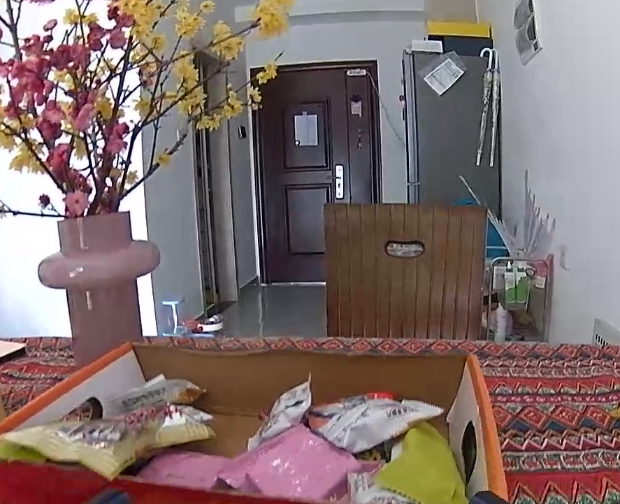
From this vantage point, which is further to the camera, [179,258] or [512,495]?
[179,258]

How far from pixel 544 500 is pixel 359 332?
0.92 m

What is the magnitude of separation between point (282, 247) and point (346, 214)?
3673mm

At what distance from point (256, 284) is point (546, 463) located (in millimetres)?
4499

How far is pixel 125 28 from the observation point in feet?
1.73

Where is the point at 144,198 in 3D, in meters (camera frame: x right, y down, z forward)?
(-0.914, -0.323, 2.812)

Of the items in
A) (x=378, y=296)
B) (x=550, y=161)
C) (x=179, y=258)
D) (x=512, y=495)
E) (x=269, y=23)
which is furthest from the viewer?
(x=179, y=258)

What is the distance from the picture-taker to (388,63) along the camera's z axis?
445.0cm

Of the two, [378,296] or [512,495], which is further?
[378,296]

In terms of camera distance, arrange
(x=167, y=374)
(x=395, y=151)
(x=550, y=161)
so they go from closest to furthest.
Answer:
(x=167, y=374) → (x=550, y=161) → (x=395, y=151)

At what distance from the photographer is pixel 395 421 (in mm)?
323

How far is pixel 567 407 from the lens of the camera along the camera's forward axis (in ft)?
1.50

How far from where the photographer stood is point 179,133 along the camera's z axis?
3.21 m

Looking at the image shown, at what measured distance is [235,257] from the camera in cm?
402.1

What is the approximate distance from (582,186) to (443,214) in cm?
75.0

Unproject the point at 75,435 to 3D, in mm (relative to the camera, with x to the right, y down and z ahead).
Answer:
(-138, 102, 269)

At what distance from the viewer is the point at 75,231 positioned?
1.809 ft

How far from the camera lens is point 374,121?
15.400ft

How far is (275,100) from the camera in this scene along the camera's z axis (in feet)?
15.51

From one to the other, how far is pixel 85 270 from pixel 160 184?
2.60 m

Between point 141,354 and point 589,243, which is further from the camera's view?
point 589,243

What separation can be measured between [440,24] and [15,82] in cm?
311.5

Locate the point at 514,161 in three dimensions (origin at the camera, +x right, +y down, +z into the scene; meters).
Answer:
(1.067, -0.523, 2.599)
